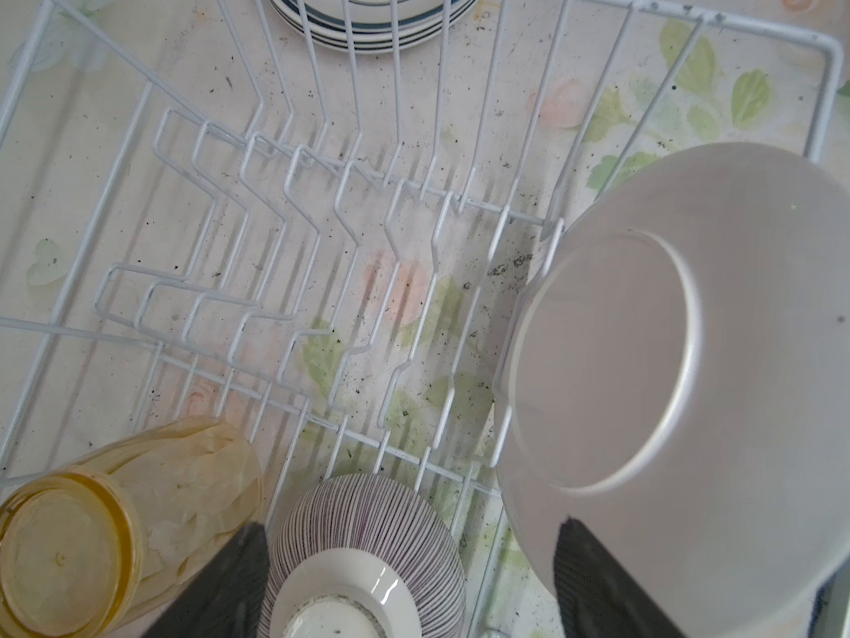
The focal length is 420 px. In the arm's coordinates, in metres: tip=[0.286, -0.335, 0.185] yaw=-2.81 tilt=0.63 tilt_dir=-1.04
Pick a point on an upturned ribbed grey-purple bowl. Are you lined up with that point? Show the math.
Upturned ribbed grey-purple bowl: at (368, 532)
Going straight down, the gripper lands at: (447, 441)
Offset right in the image: about -0.035 m
Offset up in the image: about -0.031 m
Image right, in the arm's axes = (cos(yaw), sin(yaw)) = (cos(-2.81), sin(-2.81)) = (-0.946, -0.326)
Image up, in the arm's axes = (-sin(yaw), cos(yaw)) = (0.326, -0.946)
Move = offset right * image right + offset up * image up = -0.035 * (-0.946, -0.326) + (-0.031) * (0.326, -0.946) = (0.023, 0.041) m
New position = tip + move = (0.286, -0.335) + (0.023, 0.041) = (0.309, -0.294) m
Distance to move = sqrt(0.023^2 + 0.041^2) = 0.047 m
Lined up (within 0.02 m)? 0.047 >= 0.02, so no
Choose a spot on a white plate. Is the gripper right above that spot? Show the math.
White plate: at (736, 371)
Going straight down, the gripper lands at: (447, 441)
Offset right in the image: about 0.088 m
Offset up in the image: about 0.038 m
Image right, in the arm's axes = (cos(yaw), sin(yaw)) = (cos(-2.81), sin(-2.81)) = (-0.946, -0.326)
Image up, in the arm's axes = (-sin(yaw), cos(yaw)) = (0.326, -0.946)
Move = offset right * image right + offset up * image up = 0.088 * (-0.946, -0.326) + 0.038 * (0.326, -0.946) = (-0.071, -0.065) m
New position = tip + move = (0.286, -0.335) + (-0.071, -0.065) = (0.215, -0.400) m
Distance to move = sqrt((-0.071)^2 + (-0.065)^2) = 0.096 m
Lined up (within 0.02 m)? 0.096 >= 0.02, so no
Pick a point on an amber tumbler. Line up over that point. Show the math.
Amber tumbler: at (90, 551)
Going straight down, the gripper lands at: (447, 441)
Offset right in the image: about -0.132 m
Offset up in the image: about -0.025 m
Image right, in the arm's axes = (cos(yaw), sin(yaw)) = (cos(-2.81), sin(-2.81)) = (-0.946, -0.326)
Image up, in the arm's axes = (-sin(yaw), cos(yaw)) = (0.326, -0.946)
Move = offset right * image right + offset up * image up = -0.132 * (-0.946, -0.326) + (-0.025) * (0.326, -0.946) = (0.117, 0.067) m
New position = tip + move = (0.286, -0.335) + (0.117, 0.067) = (0.403, -0.268) m
Distance to move = sqrt(0.117^2 + 0.067^2) = 0.135 m
Already lined up (within 0.02 m)? 0.135 >= 0.02, so no
